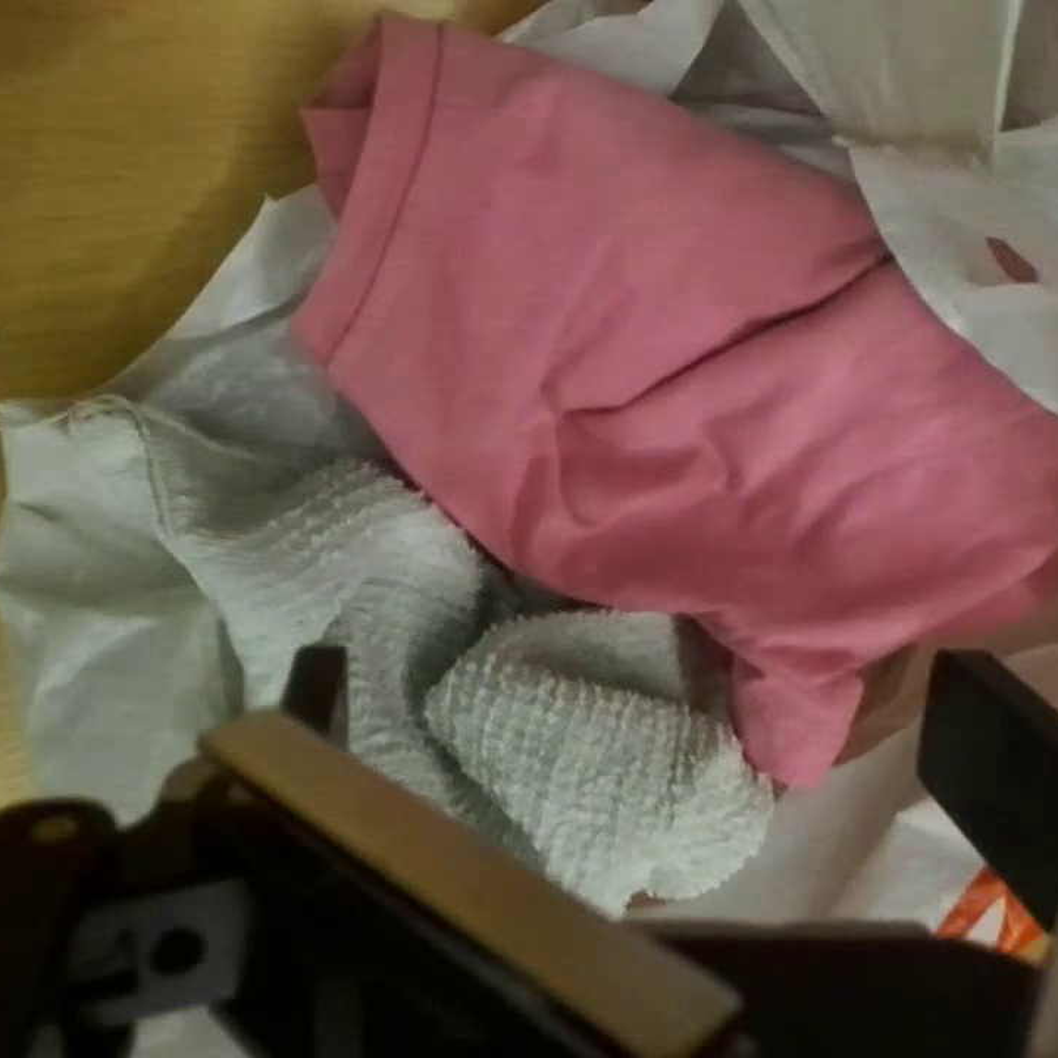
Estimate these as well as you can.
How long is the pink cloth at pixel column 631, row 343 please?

0.196 m

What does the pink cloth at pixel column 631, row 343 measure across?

0.111 m

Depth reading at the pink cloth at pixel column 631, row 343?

0.244 m

